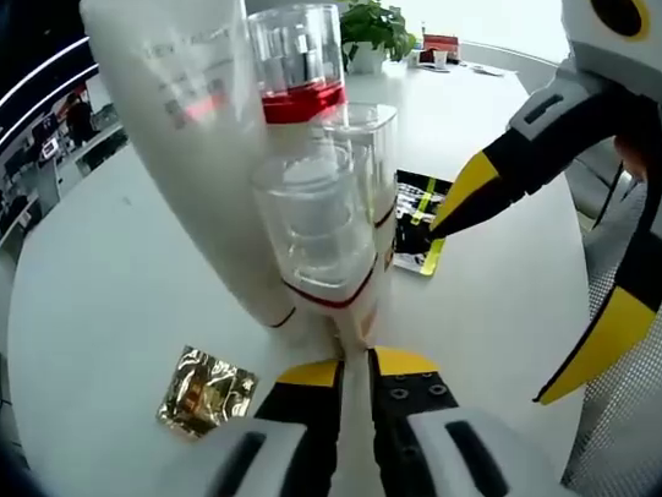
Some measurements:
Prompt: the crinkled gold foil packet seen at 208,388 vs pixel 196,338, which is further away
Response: pixel 196,338

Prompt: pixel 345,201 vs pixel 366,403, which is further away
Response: pixel 366,403

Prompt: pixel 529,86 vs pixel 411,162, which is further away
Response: pixel 529,86

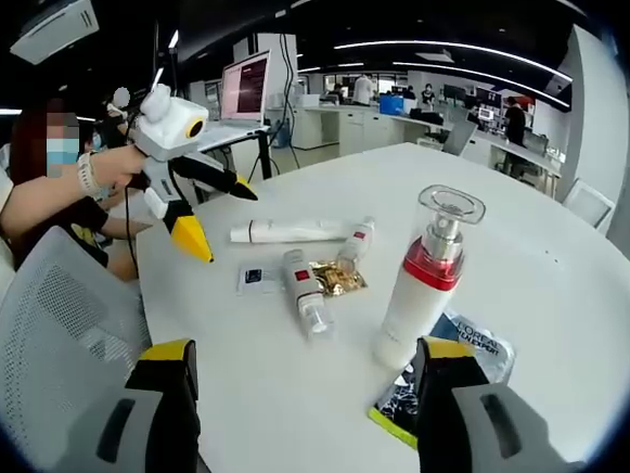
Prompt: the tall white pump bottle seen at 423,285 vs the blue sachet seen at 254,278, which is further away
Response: the blue sachet

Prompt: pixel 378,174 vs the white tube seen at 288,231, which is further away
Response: pixel 378,174

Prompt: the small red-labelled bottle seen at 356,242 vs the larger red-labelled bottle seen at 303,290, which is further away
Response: the small red-labelled bottle

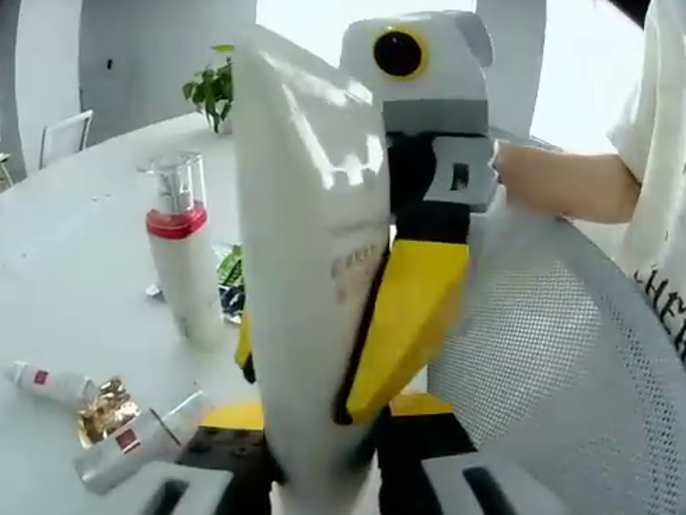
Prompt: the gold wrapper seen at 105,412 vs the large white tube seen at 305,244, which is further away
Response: the gold wrapper

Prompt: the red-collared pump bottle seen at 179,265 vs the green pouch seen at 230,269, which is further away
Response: the green pouch

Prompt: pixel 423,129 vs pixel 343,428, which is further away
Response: pixel 423,129

